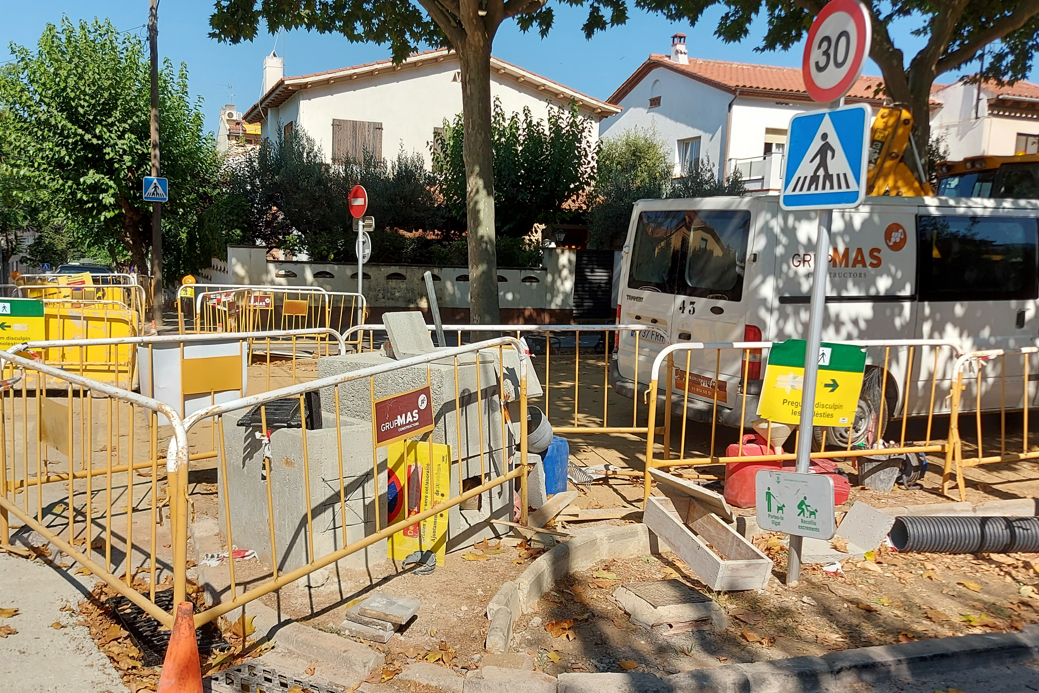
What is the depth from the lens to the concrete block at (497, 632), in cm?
440.2
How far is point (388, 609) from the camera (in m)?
4.629
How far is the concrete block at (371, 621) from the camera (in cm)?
451.2
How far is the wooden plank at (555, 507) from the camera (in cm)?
625.4
